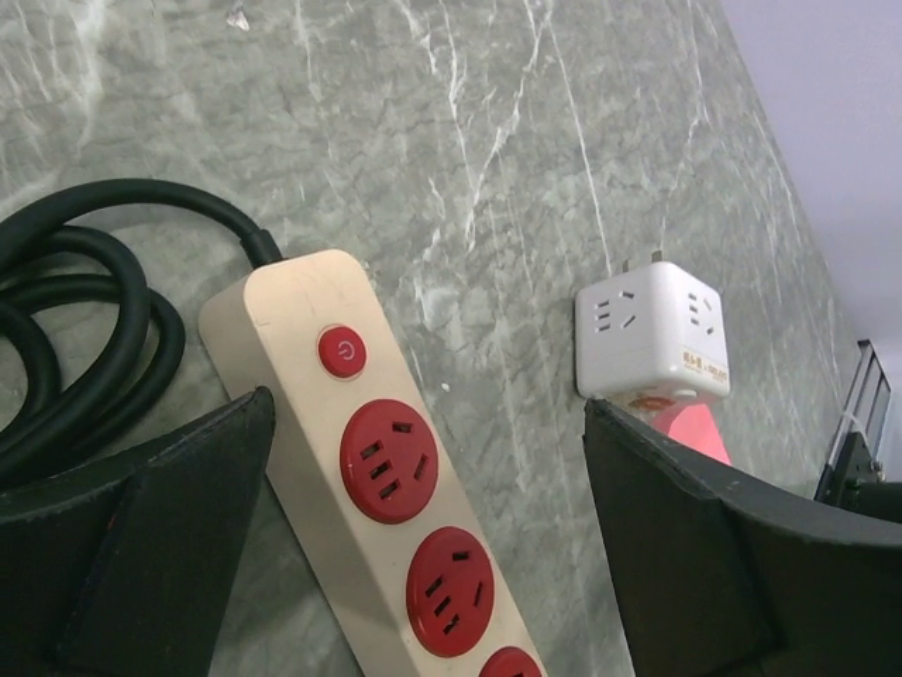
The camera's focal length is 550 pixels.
Does reaching the white cube adapter at <653, 333> mean moving the hand left or right?
Answer: I'm going with right.
Determine if the end effector, advanced 0.03 m along its pointing direction, would still be short of the white cube adapter at <653, 333>.
Answer: Yep.
